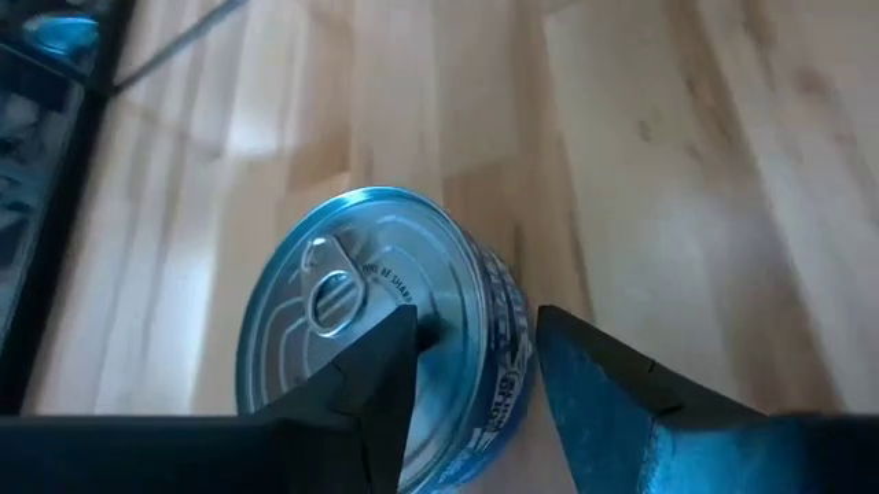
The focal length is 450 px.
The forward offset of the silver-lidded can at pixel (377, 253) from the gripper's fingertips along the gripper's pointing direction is 1.3 cm.
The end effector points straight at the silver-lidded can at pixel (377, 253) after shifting 2.7 cm to the left and 1.5 cm up.
